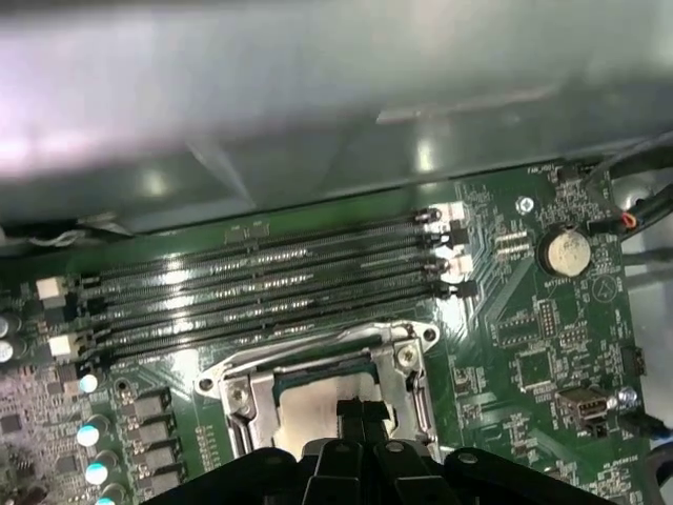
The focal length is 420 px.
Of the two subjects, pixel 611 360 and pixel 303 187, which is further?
pixel 611 360

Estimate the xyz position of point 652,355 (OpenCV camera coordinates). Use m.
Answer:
(0.161, 0.050, 0.210)

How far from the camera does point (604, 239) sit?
0.189 meters

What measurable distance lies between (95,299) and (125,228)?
0.096 ft

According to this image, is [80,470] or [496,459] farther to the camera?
[80,470]

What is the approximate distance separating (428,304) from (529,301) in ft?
0.155

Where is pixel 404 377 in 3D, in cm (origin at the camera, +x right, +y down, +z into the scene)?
(2.8, 5.0, 17.3)

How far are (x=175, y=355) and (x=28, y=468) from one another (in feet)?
0.233

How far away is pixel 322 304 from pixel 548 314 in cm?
10.3

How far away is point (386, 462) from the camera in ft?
0.346

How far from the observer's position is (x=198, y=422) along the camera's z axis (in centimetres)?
17.0

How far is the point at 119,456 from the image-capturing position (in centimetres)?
16.7

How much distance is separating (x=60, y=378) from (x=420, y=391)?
137 millimetres

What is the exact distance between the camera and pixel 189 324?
16.7 cm

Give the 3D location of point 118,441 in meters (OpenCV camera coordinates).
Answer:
(-0.088, 0.074, 0.166)

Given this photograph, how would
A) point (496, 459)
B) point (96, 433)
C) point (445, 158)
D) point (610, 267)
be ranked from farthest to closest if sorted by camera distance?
point (610, 267) > point (96, 433) > point (445, 158) > point (496, 459)

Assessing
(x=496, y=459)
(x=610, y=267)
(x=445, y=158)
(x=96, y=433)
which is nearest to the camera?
(x=496, y=459)

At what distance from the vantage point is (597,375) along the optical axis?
7.52 inches

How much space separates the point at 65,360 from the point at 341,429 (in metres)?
0.100

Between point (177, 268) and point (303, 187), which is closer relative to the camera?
point (303, 187)

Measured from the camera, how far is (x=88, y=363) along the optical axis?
151mm

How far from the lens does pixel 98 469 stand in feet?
0.516

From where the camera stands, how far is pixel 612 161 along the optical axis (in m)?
0.182
